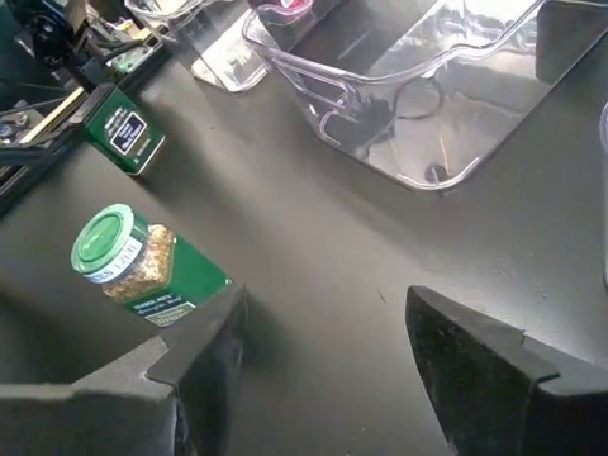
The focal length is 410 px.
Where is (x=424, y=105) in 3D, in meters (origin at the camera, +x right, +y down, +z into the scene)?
(0.099, -0.101, 0.340)

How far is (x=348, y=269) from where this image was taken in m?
0.28

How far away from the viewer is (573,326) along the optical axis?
8.26 inches

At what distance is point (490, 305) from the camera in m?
0.23

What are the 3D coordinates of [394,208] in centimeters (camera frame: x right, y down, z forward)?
(6.5, -1.4, 29.7)

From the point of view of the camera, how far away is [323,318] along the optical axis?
271 mm

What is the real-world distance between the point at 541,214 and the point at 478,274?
5.3 centimetres

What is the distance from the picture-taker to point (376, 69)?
39.7 centimetres

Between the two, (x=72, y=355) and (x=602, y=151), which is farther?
(x=72, y=355)

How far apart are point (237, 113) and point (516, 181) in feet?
1.00

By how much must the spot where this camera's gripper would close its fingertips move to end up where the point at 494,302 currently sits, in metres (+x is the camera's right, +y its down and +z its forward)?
(0.100, 0.022, 0.123)

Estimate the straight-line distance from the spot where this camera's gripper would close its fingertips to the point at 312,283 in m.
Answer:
0.18

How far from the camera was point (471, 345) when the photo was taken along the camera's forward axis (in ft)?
0.24

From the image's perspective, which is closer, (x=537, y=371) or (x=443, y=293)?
(x=537, y=371)

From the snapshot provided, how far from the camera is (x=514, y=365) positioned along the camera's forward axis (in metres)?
0.06

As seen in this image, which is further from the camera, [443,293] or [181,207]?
[181,207]

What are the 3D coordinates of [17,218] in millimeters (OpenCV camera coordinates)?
(-408, -13, 561)

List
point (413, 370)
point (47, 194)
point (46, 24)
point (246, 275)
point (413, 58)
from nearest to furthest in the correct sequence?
point (413, 370) < point (246, 275) < point (413, 58) < point (46, 24) < point (47, 194)

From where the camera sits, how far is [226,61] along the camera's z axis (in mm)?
505

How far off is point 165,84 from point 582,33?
50.2 centimetres

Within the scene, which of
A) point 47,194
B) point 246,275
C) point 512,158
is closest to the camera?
point 512,158

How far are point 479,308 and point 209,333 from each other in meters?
0.20

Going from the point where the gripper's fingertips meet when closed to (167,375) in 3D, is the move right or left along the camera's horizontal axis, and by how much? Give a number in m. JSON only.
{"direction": "left", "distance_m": 0.027}

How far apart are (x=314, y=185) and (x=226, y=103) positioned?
0.21m

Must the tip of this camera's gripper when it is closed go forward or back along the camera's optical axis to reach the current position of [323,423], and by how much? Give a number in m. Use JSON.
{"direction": "forward", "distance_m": 0.124}

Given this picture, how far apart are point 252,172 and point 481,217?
8.32 inches

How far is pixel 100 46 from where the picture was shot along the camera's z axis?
601 millimetres
